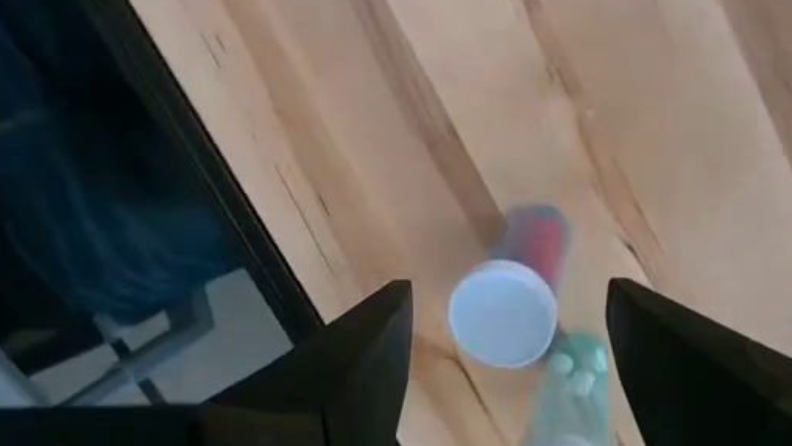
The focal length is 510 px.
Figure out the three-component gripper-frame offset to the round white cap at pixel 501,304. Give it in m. left 0.003m, down 0.009m and forward 0.013m
